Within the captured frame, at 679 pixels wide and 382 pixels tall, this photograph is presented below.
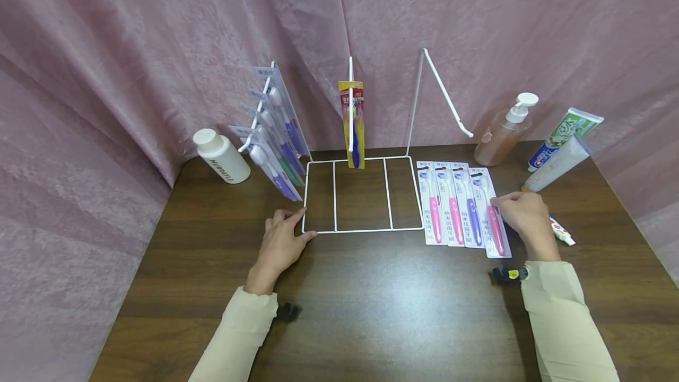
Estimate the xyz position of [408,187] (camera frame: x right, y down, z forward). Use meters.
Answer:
(0.151, -0.007, 0.584)

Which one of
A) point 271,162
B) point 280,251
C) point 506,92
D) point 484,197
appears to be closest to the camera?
point 271,162

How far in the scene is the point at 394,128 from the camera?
590mm

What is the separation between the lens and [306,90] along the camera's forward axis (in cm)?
49.0

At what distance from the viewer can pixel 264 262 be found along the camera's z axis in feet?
1.405

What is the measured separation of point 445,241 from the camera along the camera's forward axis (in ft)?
1.675

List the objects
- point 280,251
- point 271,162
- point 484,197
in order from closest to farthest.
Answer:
point 271,162 < point 280,251 < point 484,197

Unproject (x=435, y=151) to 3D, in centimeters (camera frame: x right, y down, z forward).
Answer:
(23.2, -10.5, 64.1)

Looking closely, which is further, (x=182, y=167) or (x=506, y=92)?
(x=182, y=167)

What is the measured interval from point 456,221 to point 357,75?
0.368 metres

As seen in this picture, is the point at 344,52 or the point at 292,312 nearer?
the point at 344,52

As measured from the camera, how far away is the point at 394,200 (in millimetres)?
570

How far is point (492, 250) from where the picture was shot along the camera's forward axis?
48.8cm

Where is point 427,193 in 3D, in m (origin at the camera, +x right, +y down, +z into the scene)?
(0.188, 0.011, 0.569)

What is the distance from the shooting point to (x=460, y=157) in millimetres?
621

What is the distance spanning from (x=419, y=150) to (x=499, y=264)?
329 millimetres

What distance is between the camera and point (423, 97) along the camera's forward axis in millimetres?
507

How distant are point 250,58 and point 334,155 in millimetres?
307

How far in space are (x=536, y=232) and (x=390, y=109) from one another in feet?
1.164

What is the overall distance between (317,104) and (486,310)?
1.709 feet

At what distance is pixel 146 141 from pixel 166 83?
0.454 ft

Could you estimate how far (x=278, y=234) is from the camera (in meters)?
0.469
